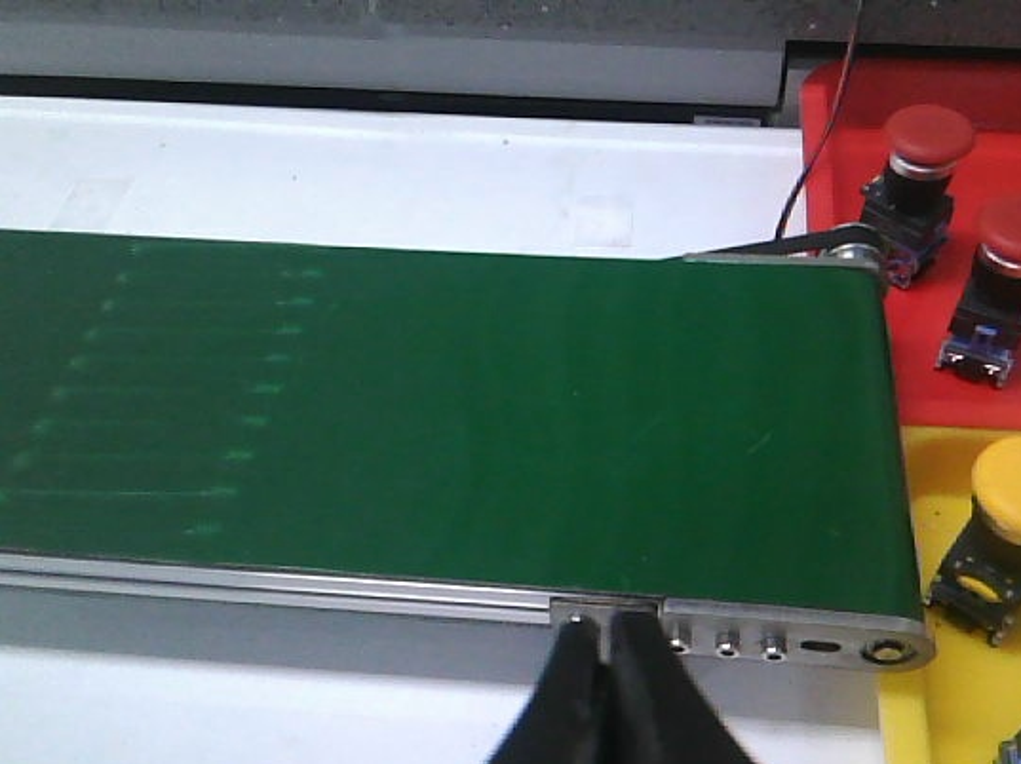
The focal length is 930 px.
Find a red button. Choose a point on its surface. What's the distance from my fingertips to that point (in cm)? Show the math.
Where the fingertips would meet: at (624, 691), depth ≈ 11.7 cm
Red button: at (930, 133), depth ≈ 39.9 cm
Ahead = object depth - fingertip depth = 39.9 - 11.7 = 28.2 cm
Right of the fingertips ≈ 13.7 cm
Down from the fingertips ≈ -15.9 cm
Total distance = √(ahead² + right² + down²) = √(28.2² + 13.7² + (-15.9)²) = 35.2 cm
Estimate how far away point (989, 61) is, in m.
0.494
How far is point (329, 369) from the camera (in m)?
0.339
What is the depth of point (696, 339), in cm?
34.2
